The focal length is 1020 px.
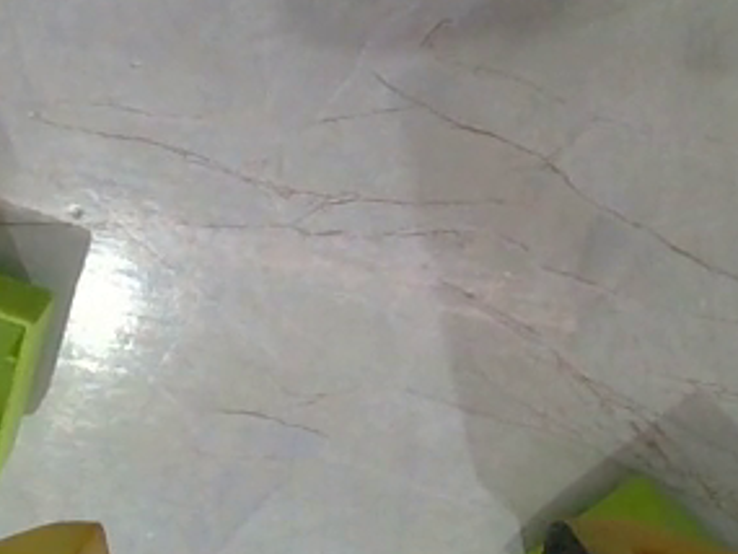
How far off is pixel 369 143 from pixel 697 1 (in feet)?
0.160

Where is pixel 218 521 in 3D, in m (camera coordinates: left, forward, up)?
(0.026, 0.178, -0.042)

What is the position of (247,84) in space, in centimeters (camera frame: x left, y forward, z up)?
(1.8, 14.4, 2.8)

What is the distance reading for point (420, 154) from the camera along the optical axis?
0.485 feet

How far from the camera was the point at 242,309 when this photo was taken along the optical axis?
0.525 ft

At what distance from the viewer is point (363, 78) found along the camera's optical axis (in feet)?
0.469

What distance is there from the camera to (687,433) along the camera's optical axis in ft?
0.548

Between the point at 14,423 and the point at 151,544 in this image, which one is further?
the point at 151,544

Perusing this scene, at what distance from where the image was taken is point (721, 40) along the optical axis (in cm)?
13.9

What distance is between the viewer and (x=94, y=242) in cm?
15.6

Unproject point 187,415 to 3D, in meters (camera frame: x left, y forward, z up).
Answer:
(0.030, 0.169, -0.023)

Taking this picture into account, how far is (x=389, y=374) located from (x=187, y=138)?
0.049 meters

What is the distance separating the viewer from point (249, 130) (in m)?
0.147

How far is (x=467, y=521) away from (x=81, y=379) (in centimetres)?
6.9

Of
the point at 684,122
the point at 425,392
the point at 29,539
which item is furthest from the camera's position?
the point at 425,392

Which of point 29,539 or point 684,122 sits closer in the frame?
point 29,539

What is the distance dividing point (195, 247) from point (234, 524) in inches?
2.07

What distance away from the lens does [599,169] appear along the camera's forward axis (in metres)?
0.148

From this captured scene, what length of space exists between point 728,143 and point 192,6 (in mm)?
78

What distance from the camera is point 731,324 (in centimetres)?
15.8

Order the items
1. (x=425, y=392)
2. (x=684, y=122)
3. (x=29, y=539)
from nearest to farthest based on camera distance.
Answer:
(x=29, y=539), (x=684, y=122), (x=425, y=392)

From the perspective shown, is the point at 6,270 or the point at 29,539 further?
the point at 6,270

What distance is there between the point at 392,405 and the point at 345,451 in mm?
12
